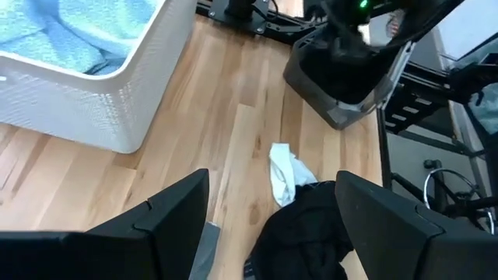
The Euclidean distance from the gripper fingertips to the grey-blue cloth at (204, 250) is 11.7 in.
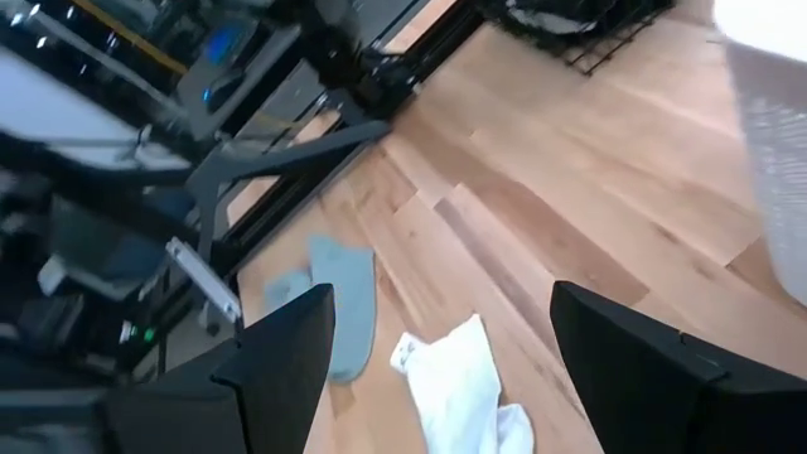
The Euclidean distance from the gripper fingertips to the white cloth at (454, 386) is 10.7 in.
